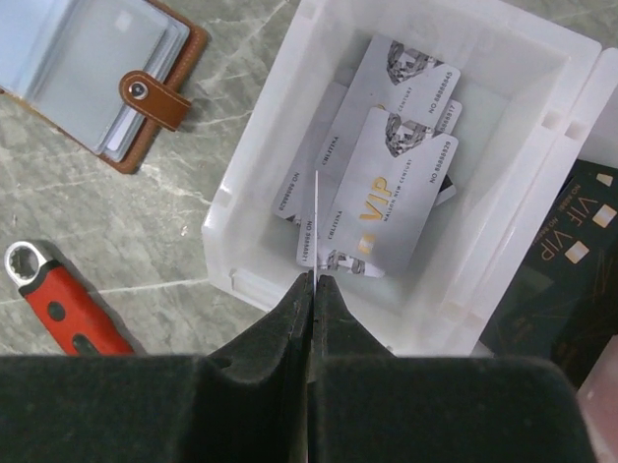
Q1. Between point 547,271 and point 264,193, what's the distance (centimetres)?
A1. About 17 cm

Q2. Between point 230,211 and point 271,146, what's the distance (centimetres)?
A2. About 4 cm

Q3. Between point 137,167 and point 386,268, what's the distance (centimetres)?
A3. About 17 cm

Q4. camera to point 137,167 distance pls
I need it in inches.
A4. About 11 in

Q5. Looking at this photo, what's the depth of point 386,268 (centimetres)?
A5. About 25 cm

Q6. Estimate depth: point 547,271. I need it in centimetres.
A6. About 24 cm

